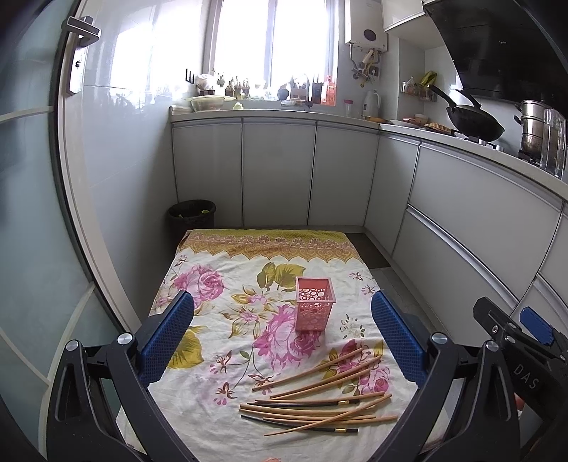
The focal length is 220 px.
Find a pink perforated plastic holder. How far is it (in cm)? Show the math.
Location: (314, 306)
Edge pixels: (296, 304), (333, 305)
Size in the image = √((333 − 296)² + (305 − 304)²) = 37 px
Physical size ≈ 7.3 cm
Distance from the camera = focal length × physical size ÷ size in the image = 220 × 7.3 ÷ 37 = 43.4 cm
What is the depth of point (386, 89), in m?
1.32
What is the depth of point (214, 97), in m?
1.12
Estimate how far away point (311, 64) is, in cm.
142.0
